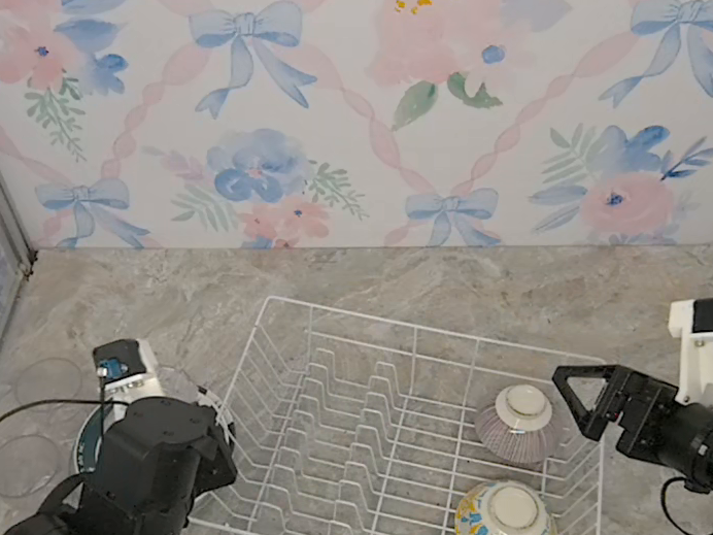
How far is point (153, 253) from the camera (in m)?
1.229
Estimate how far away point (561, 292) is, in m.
1.177
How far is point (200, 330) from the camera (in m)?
1.130
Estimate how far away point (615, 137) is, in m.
1.097
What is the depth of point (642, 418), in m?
0.611
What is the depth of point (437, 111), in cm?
106.5
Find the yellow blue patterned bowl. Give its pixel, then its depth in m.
(506, 529), 0.855 m
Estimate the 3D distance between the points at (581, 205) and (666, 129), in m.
0.162
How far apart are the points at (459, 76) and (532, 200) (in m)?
0.251
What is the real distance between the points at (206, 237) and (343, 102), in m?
0.329
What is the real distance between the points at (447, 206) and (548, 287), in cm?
19.9
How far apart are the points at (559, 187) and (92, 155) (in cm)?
69.7
